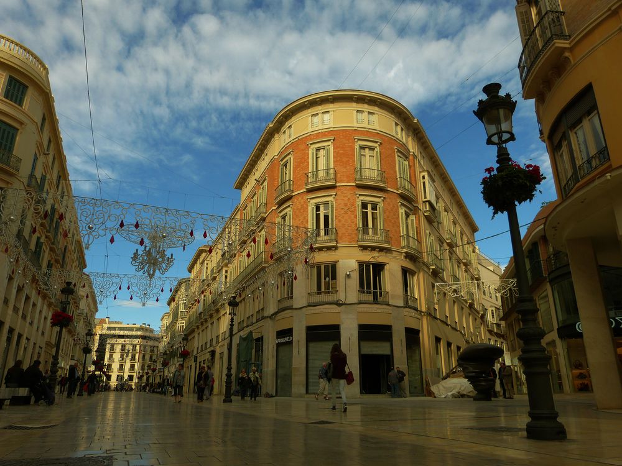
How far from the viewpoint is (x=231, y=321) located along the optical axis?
20.0 metres

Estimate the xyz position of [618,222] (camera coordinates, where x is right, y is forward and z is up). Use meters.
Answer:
(5.79, 8.23, 0.20)

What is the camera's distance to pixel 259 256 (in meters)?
30.9

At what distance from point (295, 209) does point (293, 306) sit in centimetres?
610

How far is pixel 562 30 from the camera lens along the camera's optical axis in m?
10.6

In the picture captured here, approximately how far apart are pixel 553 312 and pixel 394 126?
1516cm

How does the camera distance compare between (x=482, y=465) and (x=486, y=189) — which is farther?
(x=486, y=189)

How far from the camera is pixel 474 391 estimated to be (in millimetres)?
18672

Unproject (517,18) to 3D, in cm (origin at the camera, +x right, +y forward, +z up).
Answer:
(615, 1300, 637)

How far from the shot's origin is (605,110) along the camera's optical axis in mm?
9164

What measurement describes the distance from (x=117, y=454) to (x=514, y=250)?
563 centimetres

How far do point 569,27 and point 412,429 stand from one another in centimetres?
1004

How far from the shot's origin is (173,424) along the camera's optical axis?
25.9 feet

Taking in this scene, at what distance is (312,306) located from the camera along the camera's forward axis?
25.1 meters

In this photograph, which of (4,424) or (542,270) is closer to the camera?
(4,424)

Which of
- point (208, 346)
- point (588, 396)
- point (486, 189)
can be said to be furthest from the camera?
point (208, 346)

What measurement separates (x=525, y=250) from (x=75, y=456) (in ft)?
101

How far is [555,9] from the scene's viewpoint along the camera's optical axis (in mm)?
11148

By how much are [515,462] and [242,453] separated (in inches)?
102

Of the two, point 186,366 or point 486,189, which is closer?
point 486,189

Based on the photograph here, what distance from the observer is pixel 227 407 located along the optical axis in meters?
14.2

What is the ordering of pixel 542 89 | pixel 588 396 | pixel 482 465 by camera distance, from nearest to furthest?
pixel 482 465 < pixel 542 89 < pixel 588 396

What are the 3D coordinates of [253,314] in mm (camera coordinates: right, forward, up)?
(-4263, 32406, -6014)
